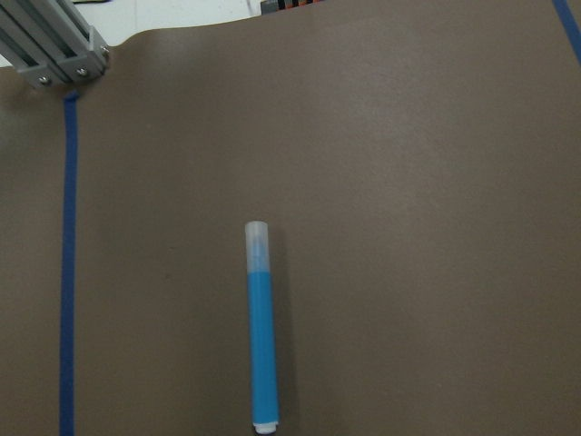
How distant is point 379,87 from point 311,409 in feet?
0.75

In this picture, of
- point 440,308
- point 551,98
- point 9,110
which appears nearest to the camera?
point 440,308

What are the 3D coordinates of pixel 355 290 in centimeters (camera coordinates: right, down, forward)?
(4.3, 4.9, 28.0)

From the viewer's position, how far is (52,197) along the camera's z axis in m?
0.32

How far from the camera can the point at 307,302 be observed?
0.921ft

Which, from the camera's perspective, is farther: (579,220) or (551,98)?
(551,98)

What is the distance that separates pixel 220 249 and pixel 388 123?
0.496 ft

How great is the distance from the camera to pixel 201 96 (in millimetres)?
324

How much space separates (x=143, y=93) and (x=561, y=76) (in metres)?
0.31

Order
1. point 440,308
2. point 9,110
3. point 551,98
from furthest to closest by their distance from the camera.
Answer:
1. point 9,110
2. point 551,98
3. point 440,308

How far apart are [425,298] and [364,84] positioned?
0.530 feet

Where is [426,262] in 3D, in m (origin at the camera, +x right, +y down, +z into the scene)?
(0.090, 0.031, 0.280)

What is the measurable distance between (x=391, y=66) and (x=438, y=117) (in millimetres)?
53

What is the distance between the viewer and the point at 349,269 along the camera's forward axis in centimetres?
28.4

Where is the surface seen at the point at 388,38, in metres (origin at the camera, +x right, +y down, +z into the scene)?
(0.075, -0.136, 0.321)

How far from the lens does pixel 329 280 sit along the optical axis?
0.28 metres

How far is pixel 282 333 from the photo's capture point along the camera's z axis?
277 millimetres

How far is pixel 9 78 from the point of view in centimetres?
34.4

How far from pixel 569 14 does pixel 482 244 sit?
0.19 meters

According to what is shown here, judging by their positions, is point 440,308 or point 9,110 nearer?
point 440,308

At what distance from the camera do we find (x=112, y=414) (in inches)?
10.85

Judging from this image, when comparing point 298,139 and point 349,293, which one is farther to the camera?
point 298,139

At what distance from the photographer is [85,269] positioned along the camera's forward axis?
30.1 cm
